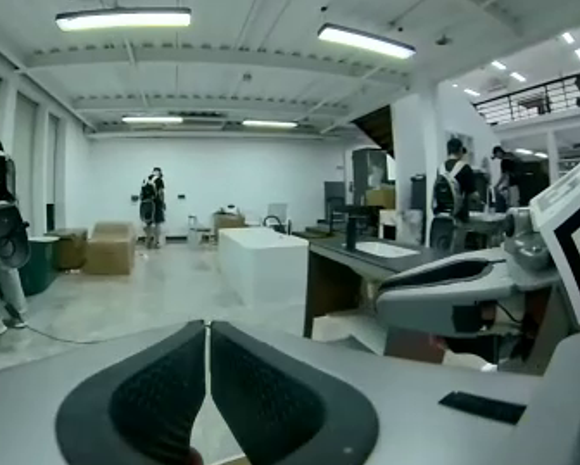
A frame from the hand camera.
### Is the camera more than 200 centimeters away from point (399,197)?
Yep.

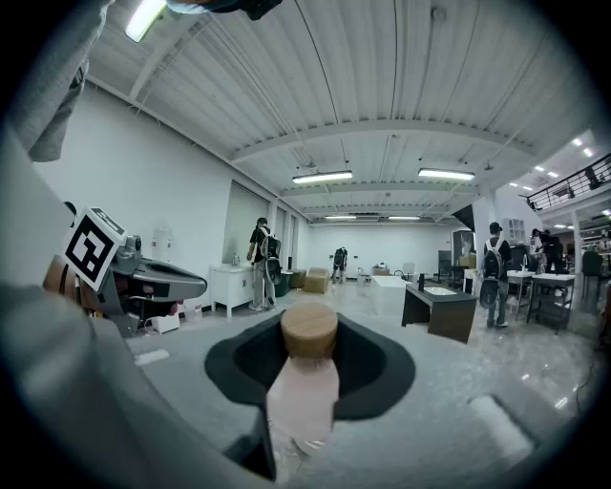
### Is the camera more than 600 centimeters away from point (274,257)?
Nope.

